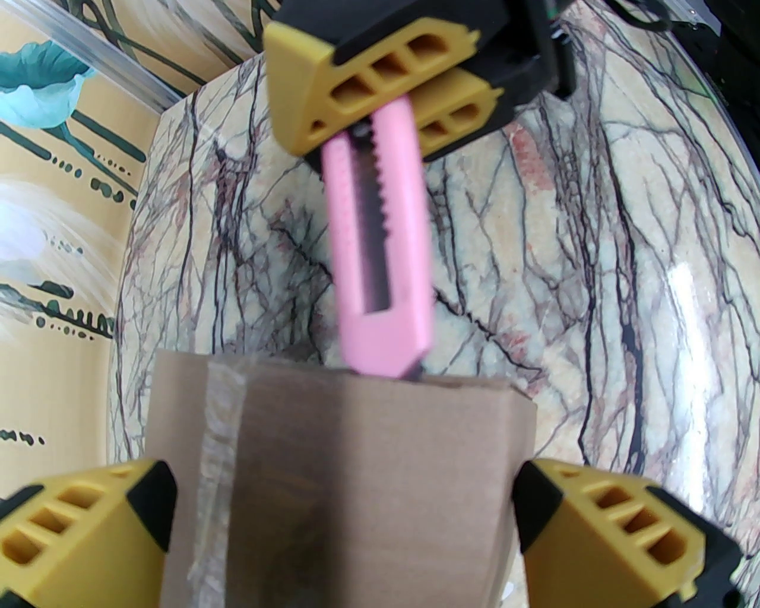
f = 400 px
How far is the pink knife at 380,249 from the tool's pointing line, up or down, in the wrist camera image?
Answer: It's 0.046 meters up.
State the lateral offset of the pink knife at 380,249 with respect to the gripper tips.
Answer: Close to 0.016 meters right.
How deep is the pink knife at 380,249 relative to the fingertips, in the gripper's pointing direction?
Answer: Approx. 0.033 meters.
